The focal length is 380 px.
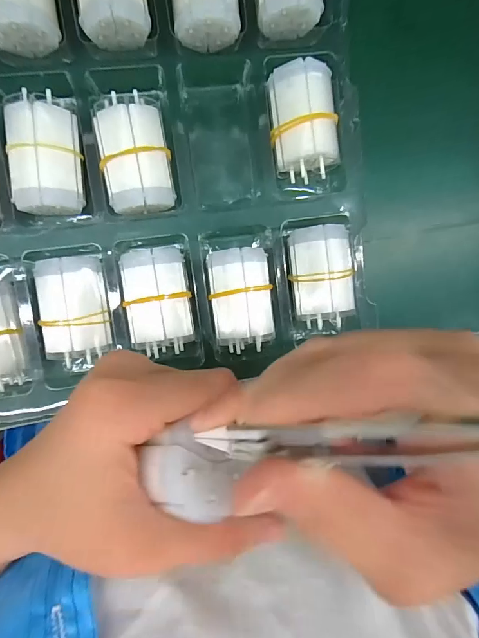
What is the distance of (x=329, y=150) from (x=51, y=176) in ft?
0.538

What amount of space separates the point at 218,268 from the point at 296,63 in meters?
0.127

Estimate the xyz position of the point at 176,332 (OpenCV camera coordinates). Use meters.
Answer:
(-0.038, 0.008, 0.228)

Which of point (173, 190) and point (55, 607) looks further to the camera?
point (173, 190)

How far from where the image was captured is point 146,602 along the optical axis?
0.150 m

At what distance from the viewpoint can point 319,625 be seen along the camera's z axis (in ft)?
0.497

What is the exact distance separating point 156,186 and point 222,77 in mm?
98

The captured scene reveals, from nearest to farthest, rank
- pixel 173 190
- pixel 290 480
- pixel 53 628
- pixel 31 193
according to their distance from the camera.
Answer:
pixel 290 480, pixel 53 628, pixel 31 193, pixel 173 190

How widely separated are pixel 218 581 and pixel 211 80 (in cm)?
28.8

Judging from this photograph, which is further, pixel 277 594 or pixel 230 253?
pixel 230 253

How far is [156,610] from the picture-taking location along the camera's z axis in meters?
0.148

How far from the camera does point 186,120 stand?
9.74 inches

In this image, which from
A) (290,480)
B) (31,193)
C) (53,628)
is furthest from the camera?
(31,193)

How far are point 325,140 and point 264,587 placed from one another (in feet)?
0.775

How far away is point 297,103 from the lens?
22.2 cm

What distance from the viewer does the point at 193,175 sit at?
25.6cm

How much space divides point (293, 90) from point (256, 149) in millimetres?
45

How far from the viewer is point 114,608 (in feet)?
0.489

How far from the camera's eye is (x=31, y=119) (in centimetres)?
20.6

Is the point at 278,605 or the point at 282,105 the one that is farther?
the point at 282,105

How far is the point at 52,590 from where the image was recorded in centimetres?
15.0

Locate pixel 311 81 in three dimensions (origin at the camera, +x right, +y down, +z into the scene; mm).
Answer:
(42, -140, 221)

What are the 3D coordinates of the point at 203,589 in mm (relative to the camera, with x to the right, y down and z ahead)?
(-15, 111, 154)
